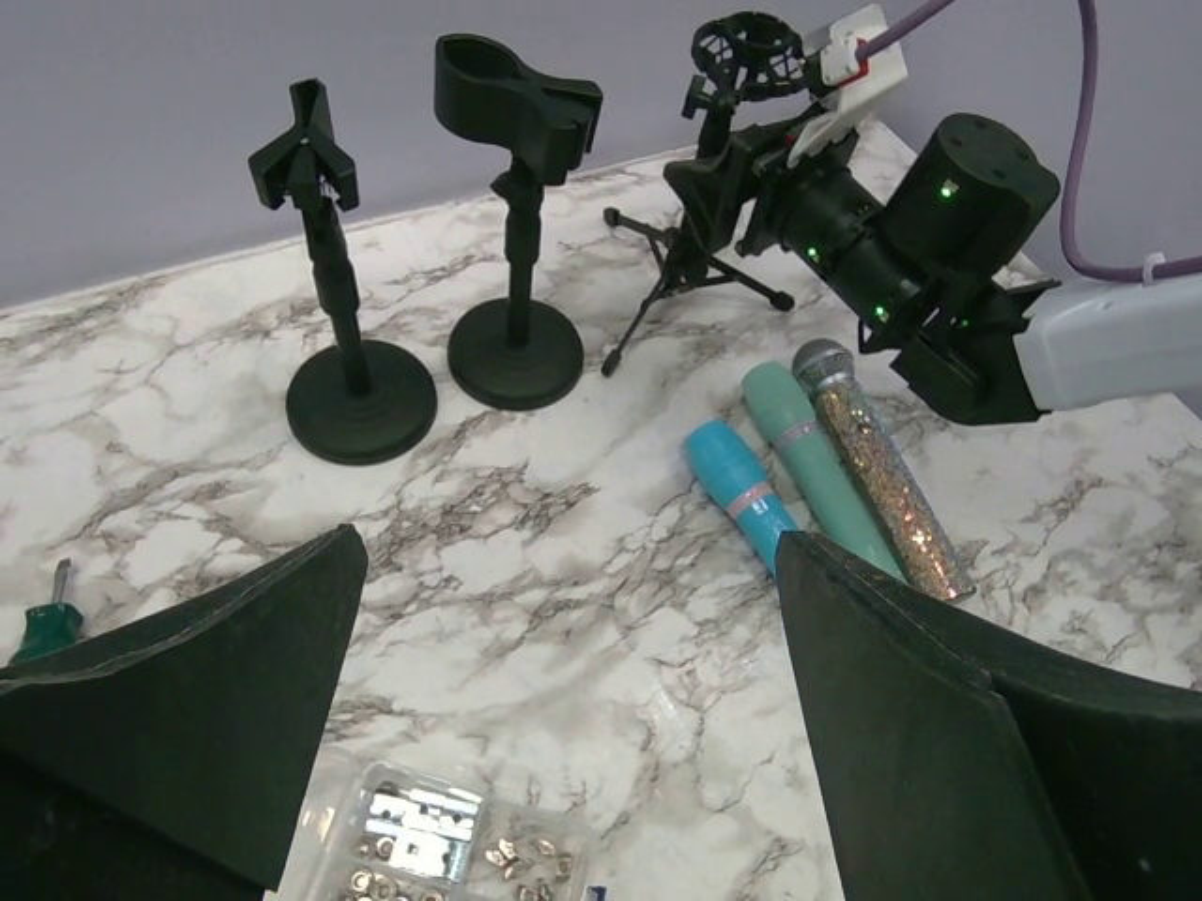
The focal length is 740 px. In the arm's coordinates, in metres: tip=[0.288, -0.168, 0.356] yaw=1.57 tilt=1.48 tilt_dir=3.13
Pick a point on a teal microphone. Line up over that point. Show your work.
Teal microphone: pixel (782, 412)
Spot straight below the gripper: (518, 821)
Gap right in the image ~ 0.181 m
Gap up in the image ~ 0.281 m
Image right, in the arm's axes = (cos(yaw), sin(yaw)) = (cos(1.57), sin(1.57)) = (0.001, 1.000)
Image up, in the arm's axes = (-sin(yaw), cos(yaw)) = (-1.000, 0.001)
Move = gap right * image right + gap up * image up = 0.181 * (0.001, 1.000) + 0.281 * (-1.000, 0.001) = (-0.281, 0.181) m
New position = tip + move = (0.288, -0.168) + (-0.281, 0.181) = (0.007, 0.013) m
Distance to move = sqrt((-0.281)**2 + 0.181**2) = 0.334 m
Lined up to begin with (within 0.02 m)? 0.334 >= 0.02, so no
